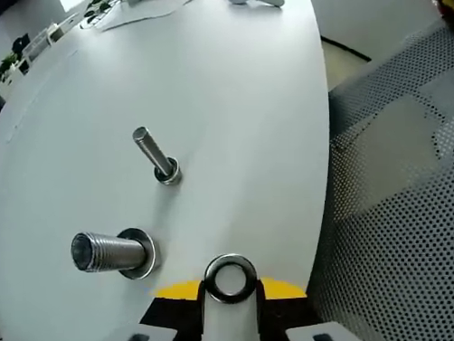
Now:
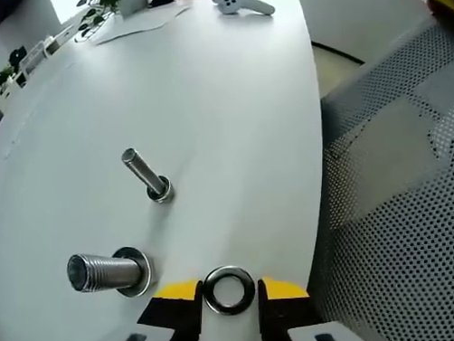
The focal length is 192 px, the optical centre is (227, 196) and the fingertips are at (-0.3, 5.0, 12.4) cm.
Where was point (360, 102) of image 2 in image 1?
[367, 97]
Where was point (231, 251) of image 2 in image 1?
[235, 239]
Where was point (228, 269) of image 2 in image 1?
[230, 257]
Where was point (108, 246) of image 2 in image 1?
[113, 226]
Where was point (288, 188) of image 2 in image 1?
[294, 179]
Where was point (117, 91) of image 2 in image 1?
[123, 77]
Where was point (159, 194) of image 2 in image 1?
[167, 175]
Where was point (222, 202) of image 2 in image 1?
[228, 188]
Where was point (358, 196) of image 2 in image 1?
[361, 191]
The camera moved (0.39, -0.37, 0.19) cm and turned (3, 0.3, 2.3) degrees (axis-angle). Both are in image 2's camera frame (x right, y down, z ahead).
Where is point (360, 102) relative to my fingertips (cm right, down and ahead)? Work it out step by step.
Same point in image 1: (367, 97)
Lens distortion: too large to triangulate
Estimated depth: about 13.5 cm
Right of the camera: about 12.7 cm
Down from the camera: about -9.0 cm
Offset = (right, down, depth) - fingertips = (12.7, -9.0, 13.5) - (-0.3, 5.0, 12.4) = (13.0, -14.0, 1.1) cm
Would the fingertips close on that exact spot? no
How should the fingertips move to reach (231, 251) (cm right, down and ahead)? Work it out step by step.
Same point in image 1: (235, 239)
Lens distortion: small
Corrected for the turn = (235, 239) rotated by (-3, -0.3, -2.3) degrees = (236, 249)
Shift in x = 236 - 231 = 5 px, too small to triangulate
Estimated depth: about 13.1 cm
Right of the camera = (x - centre x) * depth / focal length = (231 - 227) * 13.1 / 192 = 0.3 cm
Down from the camera = (y - centre y) * depth / focal length = (251 - 196) * 13.1 / 192 = 3.8 cm
Offset = (right, down, depth) - fingertips = (0.3, 3.8, 13.1) - (-0.3, 5.0, 12.4) = (0.6, -1.2, 0.7) cm
Would the fingertips close on that exact spot? maybe
